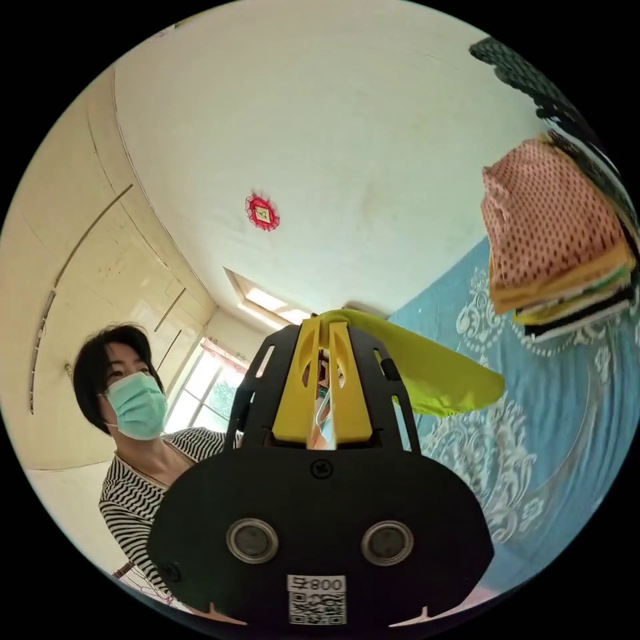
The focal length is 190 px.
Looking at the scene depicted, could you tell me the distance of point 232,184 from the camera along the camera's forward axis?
1.22m

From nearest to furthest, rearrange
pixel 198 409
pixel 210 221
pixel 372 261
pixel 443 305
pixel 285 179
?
pixel 443 305
pixel 285 179
pixel 372 261
pixel 210 221
pixel 198 409

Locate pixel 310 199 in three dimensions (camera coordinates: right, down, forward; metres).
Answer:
(-0.082, -0.866, 1.114)

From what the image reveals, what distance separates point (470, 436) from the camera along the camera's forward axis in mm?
342

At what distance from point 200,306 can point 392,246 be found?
4.89 meters

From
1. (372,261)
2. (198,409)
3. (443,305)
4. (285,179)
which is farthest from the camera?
(198,409)

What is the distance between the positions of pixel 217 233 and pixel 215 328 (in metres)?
3.75

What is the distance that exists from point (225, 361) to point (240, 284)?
252.7cm

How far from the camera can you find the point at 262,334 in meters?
5.03

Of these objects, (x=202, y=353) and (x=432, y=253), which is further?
(x=202, y=353)

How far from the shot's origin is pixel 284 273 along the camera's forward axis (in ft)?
6.89

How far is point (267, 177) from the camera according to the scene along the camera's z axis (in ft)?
3.49

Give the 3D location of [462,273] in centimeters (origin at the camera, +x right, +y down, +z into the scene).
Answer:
(68.6, -25.3, 74.3)

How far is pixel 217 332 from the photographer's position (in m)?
4.94

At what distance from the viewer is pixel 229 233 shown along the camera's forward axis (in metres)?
1.85

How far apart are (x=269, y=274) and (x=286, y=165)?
4.804 feet

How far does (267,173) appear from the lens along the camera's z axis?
40.98 inches

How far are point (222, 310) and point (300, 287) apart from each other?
3.99 m

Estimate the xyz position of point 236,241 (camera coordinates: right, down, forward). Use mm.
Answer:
(-1007, -988, 1932)

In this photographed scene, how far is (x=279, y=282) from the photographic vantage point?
2.37 m

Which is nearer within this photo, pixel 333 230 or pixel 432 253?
pixel 432 253

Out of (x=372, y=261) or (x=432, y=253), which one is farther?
(x=372, y=261)

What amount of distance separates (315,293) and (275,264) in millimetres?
569
